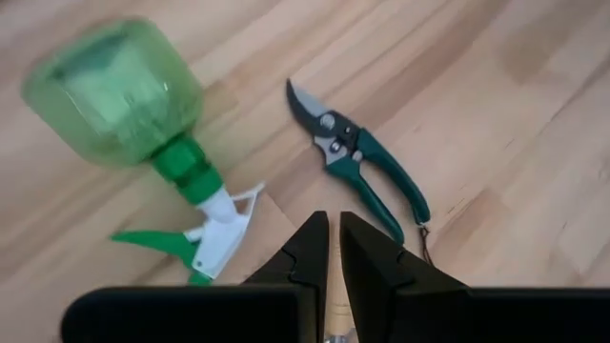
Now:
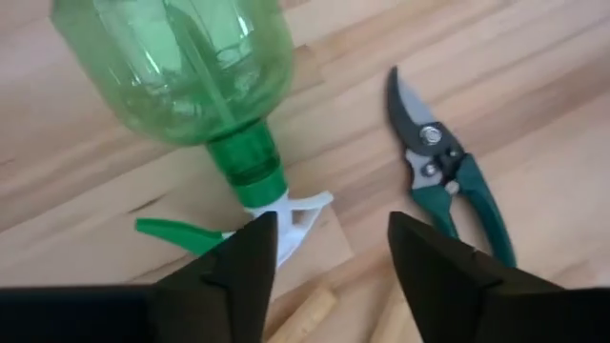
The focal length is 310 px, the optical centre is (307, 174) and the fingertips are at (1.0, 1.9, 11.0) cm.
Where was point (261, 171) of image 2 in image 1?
[197, 171]
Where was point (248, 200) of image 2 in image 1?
[193, 197]
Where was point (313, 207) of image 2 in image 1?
[249, 194]
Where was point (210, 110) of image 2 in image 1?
[143, 132]
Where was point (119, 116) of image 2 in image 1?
[86, 158]
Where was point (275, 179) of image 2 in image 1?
[211, 176]
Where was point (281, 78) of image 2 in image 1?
[191, 100]
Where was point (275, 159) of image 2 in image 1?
[208, 162]
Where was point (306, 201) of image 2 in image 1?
[245, 192]
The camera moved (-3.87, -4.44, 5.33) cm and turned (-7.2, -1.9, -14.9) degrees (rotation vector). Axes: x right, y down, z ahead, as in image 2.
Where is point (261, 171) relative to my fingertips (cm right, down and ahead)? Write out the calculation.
In image 1: (197, 171)
Lens distortion: small
Without the rotation = (197, 171) rotated by (7.2, 1.9, 14.9) degrees = (216, 105)
Shift in y = 105 - 171 = -66 px
Pixels from centre = 105 - 174 = -69 px
Depth = (focal length * move down - pixels from centre * move ahead) / shift = (310 * (-4.44) - (-69) * 5.33) / (-66) = (-1376.4 - (-367.77)) / (-66) = -1008.63 / (-66) = 15.3 cm
Right of the camera = (x - centre x) * depth / focal length = (261 - 307) * 15.3 / 310 = -2.3 cm
Down from the camera = (y - centre y) * depth / focal length = (171 - 174) * 15.3 / 310 = -0.1 cm
From the fingertips = (right, down, depth) - fingertips = (-2.3, -0.1, 15.3) - (1.0, 1.9, 11.0) = (-3.3, -2.0, 4.3) cm
Is that point where the fingertips would close? no
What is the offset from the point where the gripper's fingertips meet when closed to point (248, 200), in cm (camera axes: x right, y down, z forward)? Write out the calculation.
In image 1: (193, 197)
Lens distortion: small
Without the rotation = (193, 197) rotated by (7.2, 1.9, 14.9) degrees = (207, 130)
Shift in y = 130 - 200 = -70 px
Pixels from centre = 130 - 174 = -44 px
Depth = (focal length * move down - pixels from centre * move ahead) / shift = (310 * (-4.44) - (-44) * 5.33) / (-70) = (-1376.4 - (-234.52)) / (-70) = -1141.88 / (-70) = 16.3 cm
Right of the camera = (x - centre x) * depth / focal length = (248 - 307) * 16.3 / 310 = -3.1 cm
Down from the camera = (y - centre y) * depth / focal length = (200 - 174) * 16.3 / 310 = 1.4 cm
From the fingertips = (right, down, depth) - fingertips = (-3.1, 1.4, 16.3) - (1.0, 1.9, 11.0) = (-4.1, -0.5, 5.3) cm
Is that point where the fingertips would close? no
